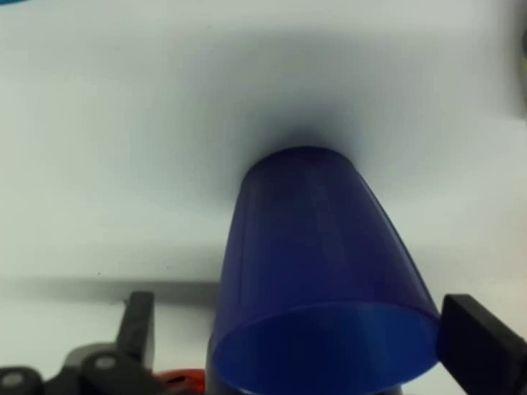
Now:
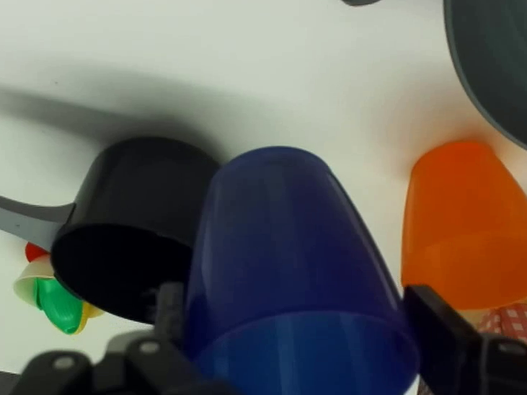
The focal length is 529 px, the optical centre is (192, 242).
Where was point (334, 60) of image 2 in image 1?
[508, 200]
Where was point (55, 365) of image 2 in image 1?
on the gripper
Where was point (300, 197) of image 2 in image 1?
moved
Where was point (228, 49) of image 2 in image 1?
hidden
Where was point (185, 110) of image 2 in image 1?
hidden
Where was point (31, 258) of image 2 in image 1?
out of view
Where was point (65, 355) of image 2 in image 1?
on the gripper
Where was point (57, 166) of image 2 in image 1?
[167, 333]
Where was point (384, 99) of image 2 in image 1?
out of view
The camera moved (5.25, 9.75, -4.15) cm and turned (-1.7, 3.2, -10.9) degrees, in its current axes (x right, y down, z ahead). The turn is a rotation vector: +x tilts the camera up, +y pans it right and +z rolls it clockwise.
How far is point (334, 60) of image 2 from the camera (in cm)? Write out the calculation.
Same point in image 1: (508, 200)
Lens distortion: small
Corrected for the turn = (508, 200) rotated by (1.7, -3.2, 10.9) degrees = (473, 242)
Disparity in y = 242 - 60 = 182 px
Pixels from centre = 242 - 242 = 0 px
Depth = (focal length * move down - pixels from centre * move ahead) / disparity = (529 * 9.75 - 0 * (-4.15)) / 182 = (5157.75 - 0) / 182 = 5157.75 / 182 = 28.3 cm
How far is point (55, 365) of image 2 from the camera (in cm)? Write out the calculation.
Same point in image 1: it moves with the camera, so can't triangulate
Depth ~ 11.1 cm
